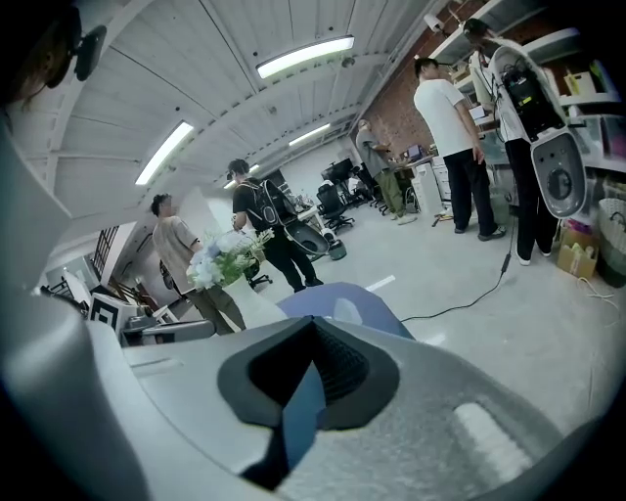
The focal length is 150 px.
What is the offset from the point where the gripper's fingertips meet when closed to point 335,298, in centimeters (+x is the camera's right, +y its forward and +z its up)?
(6.9, 29.9, -9.6)

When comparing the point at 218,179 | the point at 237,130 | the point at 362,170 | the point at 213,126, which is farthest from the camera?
the point at 218,179

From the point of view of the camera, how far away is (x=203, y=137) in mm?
1847

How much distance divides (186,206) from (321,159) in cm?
430.3

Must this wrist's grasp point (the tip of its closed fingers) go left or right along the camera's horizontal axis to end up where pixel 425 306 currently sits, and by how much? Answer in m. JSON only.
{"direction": "right", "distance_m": 0.769}

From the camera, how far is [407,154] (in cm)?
263.9

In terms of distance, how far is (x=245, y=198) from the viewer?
1.220 m

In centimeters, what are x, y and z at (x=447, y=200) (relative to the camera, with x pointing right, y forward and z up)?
(202.8, 175.1, 70.6)

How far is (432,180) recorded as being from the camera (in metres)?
1.725

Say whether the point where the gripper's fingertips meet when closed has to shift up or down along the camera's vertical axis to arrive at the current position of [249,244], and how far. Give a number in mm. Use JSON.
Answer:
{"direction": "up", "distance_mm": 58}

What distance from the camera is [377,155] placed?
1.852m

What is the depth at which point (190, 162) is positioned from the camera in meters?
2.219

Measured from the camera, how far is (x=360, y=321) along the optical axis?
11.50 inches

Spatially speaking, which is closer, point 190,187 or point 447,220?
point 447,220

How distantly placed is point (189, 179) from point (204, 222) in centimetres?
116.8

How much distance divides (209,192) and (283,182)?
7.330 ft

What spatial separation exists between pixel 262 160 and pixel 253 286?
3614 millimetres

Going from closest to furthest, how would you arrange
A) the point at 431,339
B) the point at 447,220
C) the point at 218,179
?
the point at 431,339 → the point at 447,220 → the point at 218,179

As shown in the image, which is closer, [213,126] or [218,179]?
[213,126]

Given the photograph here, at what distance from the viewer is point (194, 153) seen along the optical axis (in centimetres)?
204.8

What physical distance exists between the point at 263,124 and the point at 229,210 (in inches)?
103.07

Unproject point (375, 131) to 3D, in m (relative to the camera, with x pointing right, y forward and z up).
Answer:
(1.650, 3.257, 3.112)

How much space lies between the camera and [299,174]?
455.3 centimetres

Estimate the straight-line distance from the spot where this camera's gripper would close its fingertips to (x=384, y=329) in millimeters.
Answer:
224

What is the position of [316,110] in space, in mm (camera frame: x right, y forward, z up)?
(55, 2828, 3291)

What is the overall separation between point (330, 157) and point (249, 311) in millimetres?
5245

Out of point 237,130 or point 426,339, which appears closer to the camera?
point 426,339
